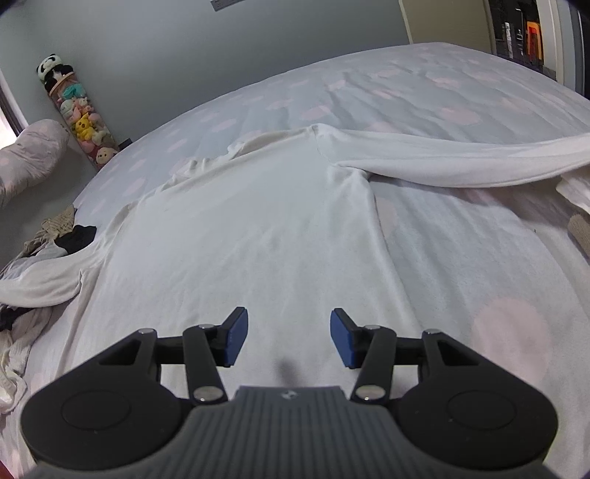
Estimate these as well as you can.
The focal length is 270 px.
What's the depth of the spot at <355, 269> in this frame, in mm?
221mm

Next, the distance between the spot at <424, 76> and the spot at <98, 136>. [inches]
86.6in

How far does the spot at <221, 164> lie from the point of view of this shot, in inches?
16.9in

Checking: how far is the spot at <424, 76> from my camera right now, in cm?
49.5cm

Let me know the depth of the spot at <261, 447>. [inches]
1.6in

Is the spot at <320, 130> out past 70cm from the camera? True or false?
False

